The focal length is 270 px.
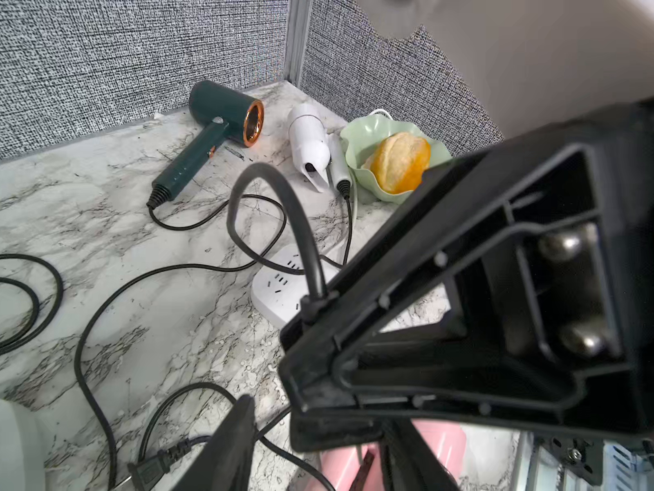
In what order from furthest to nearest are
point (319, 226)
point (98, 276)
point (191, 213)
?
1. point (319, 226)
2. point (191, 213)
3. point (98, 276)

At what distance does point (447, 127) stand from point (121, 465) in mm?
697

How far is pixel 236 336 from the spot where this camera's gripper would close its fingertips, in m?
0.228

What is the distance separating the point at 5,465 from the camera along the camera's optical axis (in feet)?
0.580

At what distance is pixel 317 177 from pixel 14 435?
0.418m

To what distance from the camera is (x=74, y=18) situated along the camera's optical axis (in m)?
0.366

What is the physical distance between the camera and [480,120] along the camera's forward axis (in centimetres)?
55.7

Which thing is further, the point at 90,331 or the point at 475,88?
the point at 90,331

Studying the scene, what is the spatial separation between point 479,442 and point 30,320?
1.553 ft

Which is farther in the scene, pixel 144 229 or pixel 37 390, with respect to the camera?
pixel 144 229

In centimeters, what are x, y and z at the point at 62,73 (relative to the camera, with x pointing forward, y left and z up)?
(38.2, 38.7, 23.5)

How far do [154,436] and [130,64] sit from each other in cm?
52.0

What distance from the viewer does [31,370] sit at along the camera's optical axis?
0.230 meters

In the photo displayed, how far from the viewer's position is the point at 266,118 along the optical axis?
0.561 metres

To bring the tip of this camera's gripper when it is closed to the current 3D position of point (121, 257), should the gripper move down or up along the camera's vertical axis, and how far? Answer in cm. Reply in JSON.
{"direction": "up", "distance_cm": 3.8}

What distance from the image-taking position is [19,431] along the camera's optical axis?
0.618ft

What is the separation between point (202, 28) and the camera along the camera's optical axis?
19.93 inches

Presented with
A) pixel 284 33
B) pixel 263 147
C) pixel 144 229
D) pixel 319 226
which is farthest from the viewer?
pixel 284 33

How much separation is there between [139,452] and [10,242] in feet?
0.868

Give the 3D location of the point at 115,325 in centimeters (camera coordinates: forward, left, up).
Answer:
(26.9, 22.0, -7.8)

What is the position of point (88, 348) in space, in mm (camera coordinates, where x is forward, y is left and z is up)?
(251, 233, -94)

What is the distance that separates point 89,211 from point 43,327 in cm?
14.7

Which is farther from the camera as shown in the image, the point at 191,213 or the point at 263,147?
the point at 263,147

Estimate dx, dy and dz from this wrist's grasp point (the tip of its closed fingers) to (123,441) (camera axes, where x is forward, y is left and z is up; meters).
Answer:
(0.128, 0.170, -0.106)

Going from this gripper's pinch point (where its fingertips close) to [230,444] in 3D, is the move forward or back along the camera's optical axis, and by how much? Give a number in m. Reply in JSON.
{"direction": "back", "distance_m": 0.028}

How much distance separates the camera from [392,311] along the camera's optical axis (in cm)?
6.4

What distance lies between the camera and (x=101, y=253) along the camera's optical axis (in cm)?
30.7
